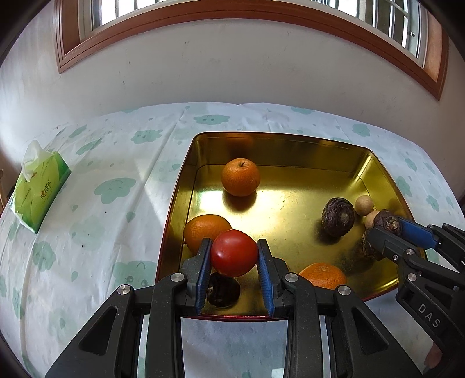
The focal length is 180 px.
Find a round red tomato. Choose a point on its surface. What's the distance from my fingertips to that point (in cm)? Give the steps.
Where the fingertips would meet: pixel (233, 243), depth ≈ 13.1 cm
Round red tomato: pixel (234, 251), depth ≈ 10.0 cm
Ahead = object depth - fingertip depth = 10.0 - 13.1 = -3.1 cm
Right of the fingertips ≈ 0.1 cm
Down from the fingertips ≈ -0.3 cm
Distance = sqrt(ahead^2 + right^2 + down^2) = sqrt((-3.1)^2 + 0.1^2 + (-0.3)^2) = 3.1 cm
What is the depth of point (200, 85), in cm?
43.7
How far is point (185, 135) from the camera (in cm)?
27.6
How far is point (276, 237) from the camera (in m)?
0.164
